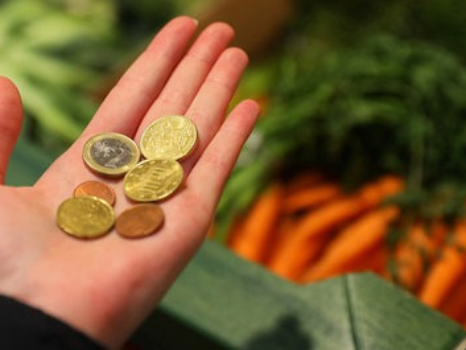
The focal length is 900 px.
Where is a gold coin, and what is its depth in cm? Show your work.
Pixel: (153, 180)
Endpoints: (123, 189), (182, 169)
Span in pixels = sqrt((182 - 123)**2 + (189 - 169)**2) = 62 px
Actual span ~ 2.4 cm
Depth = focal length * actual span / span in pixels = 900 * 2.4 / 62 = 34.8 cm
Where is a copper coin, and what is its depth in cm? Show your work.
Pixel: (140, 221)
Endpoints: (116, 229), (163, 213)
Span in pixels = sqrt((163 - 116)**2 + (229 - 213)**2) = 50 px
Actual span ~ 1.8 cm
Depth = focal length * actual span / span in pixels = 900 * 1.8 / 50 = 32.4 cm
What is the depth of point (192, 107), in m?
0.361
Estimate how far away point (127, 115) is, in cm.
36.5
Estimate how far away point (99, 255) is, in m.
0.320
